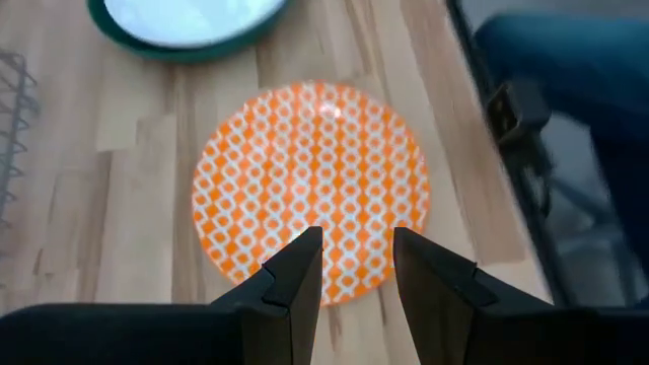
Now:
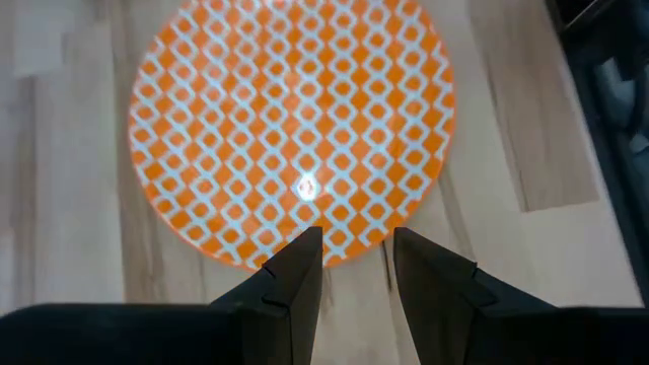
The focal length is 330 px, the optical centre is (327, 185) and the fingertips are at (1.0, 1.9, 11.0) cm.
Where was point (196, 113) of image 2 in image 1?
[241, 185]
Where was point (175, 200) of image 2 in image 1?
[224, 250]
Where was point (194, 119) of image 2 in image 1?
[239, 190]
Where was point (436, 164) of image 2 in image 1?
[417, 229]
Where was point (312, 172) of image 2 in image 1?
[327, 233]
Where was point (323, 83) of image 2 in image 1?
[337, 169]
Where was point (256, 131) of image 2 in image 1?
[286, 201]
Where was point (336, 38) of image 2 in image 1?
[346, 138]
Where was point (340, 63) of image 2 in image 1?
[349, 156]
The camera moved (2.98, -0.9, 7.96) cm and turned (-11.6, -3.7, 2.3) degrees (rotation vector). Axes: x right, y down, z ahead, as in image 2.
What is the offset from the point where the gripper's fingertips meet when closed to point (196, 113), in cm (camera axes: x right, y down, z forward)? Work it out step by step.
Same point in image 1: (241, 185)
Lens distortion: small
With the camera's turn undone = (241, 185) rotated by (11.6, 3.7, -2.3) degrees = (261, 121)
Shift in x = 261 - 196 = 65 px
Pixels from centre = 261 - 327 = -66 px
Depth = (focal length × move right - pixels from centre × move ahead) / shift = (330 × 2.98 - (-66) × 7.96) / 65 = (983.4 - (-525.36)) / 65 = 1508.76 / 65 = 23.2 cm
Right of the camera ≈ -9.3 cm
Down from the camera ≈ -5.2 cm
From the fingertips = (right, down, depth) - fingertips = (-9.3, -5.2, 23.2) - (1.0, 1.9, 11.0) = (-10.3, -7.1, 12.2) cm
Between the fingers? no
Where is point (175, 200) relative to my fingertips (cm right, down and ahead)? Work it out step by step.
Same point in image 1: (224, 250)
Lens distortion: small
With the camera's turn undone = (224, 250) rotated by (11.6, 3.7, -2.3) degrees = (250, 185)
Shift in x = 250 - 175 = 75 px
Pixels from centre = 250 - 327 = -77 px
Depth = (focal length × move right - pixels from centre × move ahead) / shift = (330 × 2.98 - (-77) × 7.96) / 75 = (983.4 - (-612.92)) / 75 = 1596.32 / 75 = 21.3 cm
Right of the camera = (x - centre x) × depth / focal length = (175 - 327) × 21.3 / 330 = -9.8 cm
Down from the camera = (y - centre y) × depth / focal length = (200 - 185) × 21.3 / 330 = 1.0 cm
From the fingertips = (right, down, depth) - fingertips = (-9.8, 1.0, 21.3) - (1.0, 1.9, 11.0) = (-10.8, -0.9, 10.3) cm
Between the fingers? no
